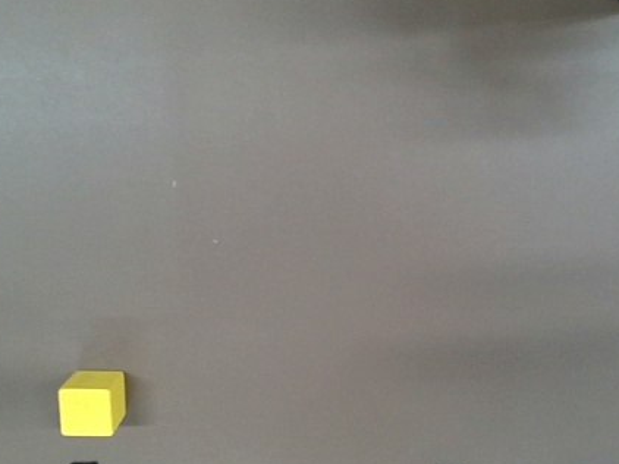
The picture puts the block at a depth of 21.4 inches.
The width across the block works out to 2.4 inches.
